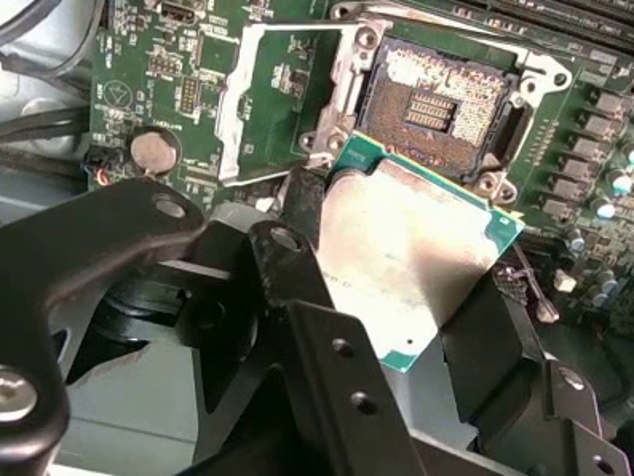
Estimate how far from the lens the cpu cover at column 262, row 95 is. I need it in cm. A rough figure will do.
about 28 centimetres
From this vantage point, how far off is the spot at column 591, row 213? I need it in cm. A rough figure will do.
about 29 centimetres
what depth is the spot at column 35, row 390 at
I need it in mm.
about 67 millimetres
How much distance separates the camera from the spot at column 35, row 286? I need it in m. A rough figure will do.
about 0.08 metres
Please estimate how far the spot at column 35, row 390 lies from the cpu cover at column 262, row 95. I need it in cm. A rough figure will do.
about 22 centimetres
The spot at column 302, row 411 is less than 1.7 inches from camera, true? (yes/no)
no
